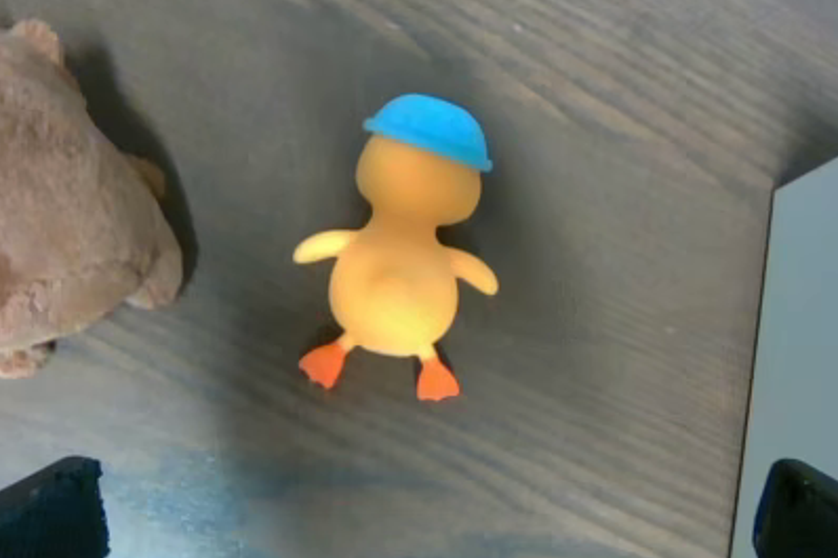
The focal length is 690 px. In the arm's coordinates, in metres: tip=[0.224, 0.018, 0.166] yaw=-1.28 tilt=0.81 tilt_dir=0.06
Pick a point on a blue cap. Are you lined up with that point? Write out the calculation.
Blue cap: pixel (420, 118)
Where the gripper would land if it went straight down: (305, 486)
Offset right in the image ~ 0.030 m
Offset up in the image ~ 0.135 m
Image right, in the arm's axes = (cos(yaw), sin(yaw)) = (cos(-1.28), sin(-1.28)) = (0.287, -0.958)
Image up, in the arm's axes = (-sin(yaw), cos(yaw)) = (0.958, 0.287)
Move = offset right * image right + offset up * image up = 0.030 * (0.287, -0.958) + 0.135 * (0.958, 0.287) = (0.138, 0.010) m
New position = tip + move = (0.224, 0.018) + (0.138, 0.010) = (0.362, 0.028) m
Distance to move = sqrt(0.138**2 + 0.010**2) = 0.138 m
Lined up (within 0.02 m)? 0.138 >= 0.02, so no
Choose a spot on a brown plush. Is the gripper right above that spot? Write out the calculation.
Brown plush: pixel (17, 238)
Where the gripper would land if it went straight down: (305, 486)
Offset right in the image ~ -0.092 m
Offset up in the image ~ 0.066 m
Image right, in the arm's axes = (cos(yaw), sin(yaw)) = (cos(-1.28), sin(-1.28)) = (0.287, -0.958)
Image up, in the arm's axes = (-sin(yaw), cos(yaw)) = (0.958, 0.287)
Move = offset right * image right + offset up * image up = -0.092 * (0.287, -0.958) + 0.066 * (0.958, 0.287) = (0.037, 0.107) m
New position = tip + move = (0.224, 0.018) + (0.037, 0.107) = (0.261, 0.125) m
Distance to move = sqrt(0.037**2 + 0.107**2) = 0.113 m
Lined up (within 0.02 m)? 0.113 >= 0.02, so no
